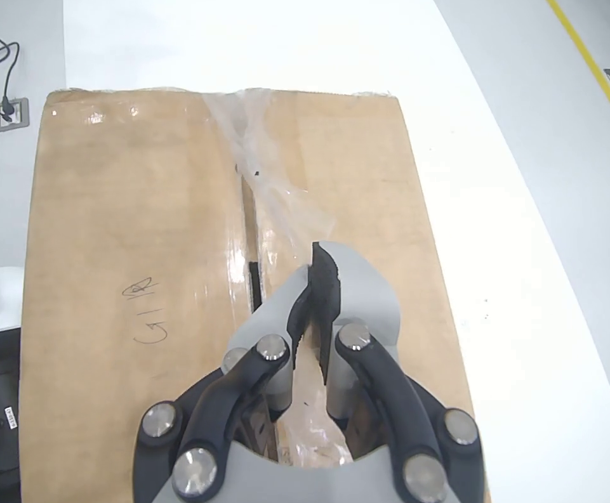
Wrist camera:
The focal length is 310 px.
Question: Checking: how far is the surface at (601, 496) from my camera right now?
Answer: Around 32.5 centimeters.

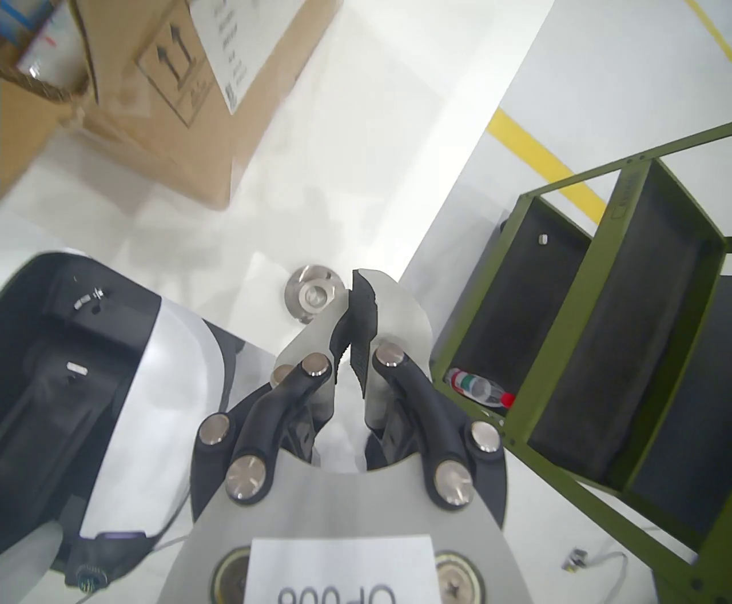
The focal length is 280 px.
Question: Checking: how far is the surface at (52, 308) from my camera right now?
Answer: Around 54.3 centimeters.

